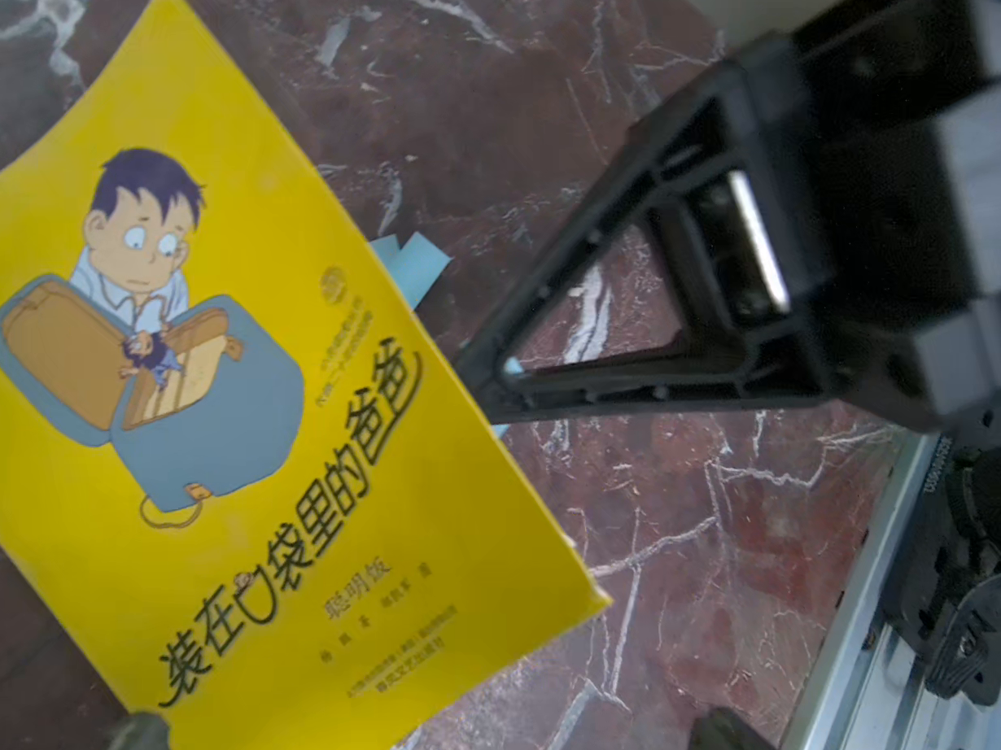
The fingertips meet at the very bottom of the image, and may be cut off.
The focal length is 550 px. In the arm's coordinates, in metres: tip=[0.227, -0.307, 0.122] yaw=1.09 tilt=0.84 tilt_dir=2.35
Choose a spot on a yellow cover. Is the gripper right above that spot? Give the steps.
Yellow cover: pixel (203, 426)
Where the gripper would land: (352, 687)
Offset right in the picture ≈ -0.048 m
Offset up in the picture ≈ 0.070 m
Picture right, in the arm's axes = (cos(yaw), sin(yaw)) = (cos(1.09), sin(1.09)) = (0.462, 0.887)
Picture up, in the arm's axes = (-sin(yaw), cos(yaw)) = (-0.887, 0.462)
Move = offset right * picture right + offset up * picture up = -0.048 * (0.462, 0.887) + 0.070 * (-0.887, 0.462) = (-0.084, -0.010) m
Target = tip + move = (0.227, -0.307) + (-0.084, -0.010) = (0.143, -0.317) m
Length of the move = sqrt((-0.084)^2 + (-0.010)^2) = 0.085 m
Lined up (within 0.02 m)? 0.085 >= 0.02, so no
